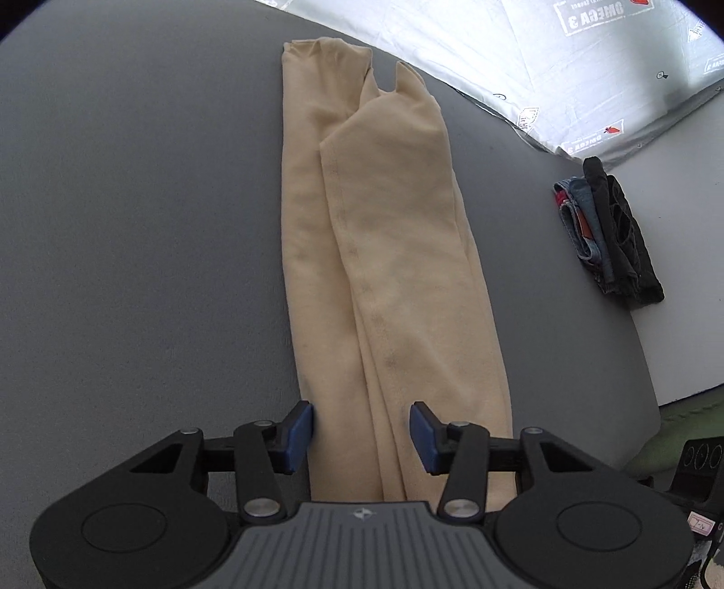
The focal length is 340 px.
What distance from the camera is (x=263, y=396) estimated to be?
0.534 ft

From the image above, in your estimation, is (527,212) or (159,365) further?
(527,212)

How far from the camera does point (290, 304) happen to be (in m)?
0.180

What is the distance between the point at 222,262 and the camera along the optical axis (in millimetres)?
173

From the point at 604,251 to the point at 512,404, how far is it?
0.476m

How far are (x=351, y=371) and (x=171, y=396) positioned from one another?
0.307ft

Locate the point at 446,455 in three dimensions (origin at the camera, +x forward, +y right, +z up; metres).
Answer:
(0.101, 0.027, -0.040)

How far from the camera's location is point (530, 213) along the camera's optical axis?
1.539 feet

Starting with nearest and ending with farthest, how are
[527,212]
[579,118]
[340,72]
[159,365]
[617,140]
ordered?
[159,365] < [340,72] < [527,212] < [579,118] < [617,140]

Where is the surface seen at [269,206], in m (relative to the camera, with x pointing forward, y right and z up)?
(0.202, -0.059, 0.080)

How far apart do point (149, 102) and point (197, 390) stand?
0.709 ft

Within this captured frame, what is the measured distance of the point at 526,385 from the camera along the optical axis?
0.298 meters

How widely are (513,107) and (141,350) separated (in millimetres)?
783

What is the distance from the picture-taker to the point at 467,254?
254mm

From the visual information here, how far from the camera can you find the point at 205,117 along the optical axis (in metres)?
0.195

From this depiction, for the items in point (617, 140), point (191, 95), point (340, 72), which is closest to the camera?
point (191, 95)

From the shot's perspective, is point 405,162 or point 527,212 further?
point 527,212

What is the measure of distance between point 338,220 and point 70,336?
167 millimetres

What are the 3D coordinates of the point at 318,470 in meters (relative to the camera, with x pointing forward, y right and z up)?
(0.157, -0.022, -0.069)

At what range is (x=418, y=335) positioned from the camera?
0.195m

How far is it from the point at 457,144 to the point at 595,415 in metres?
0.426

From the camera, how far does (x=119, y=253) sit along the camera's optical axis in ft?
0.459

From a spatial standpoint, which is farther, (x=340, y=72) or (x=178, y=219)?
(x=340, y=72)
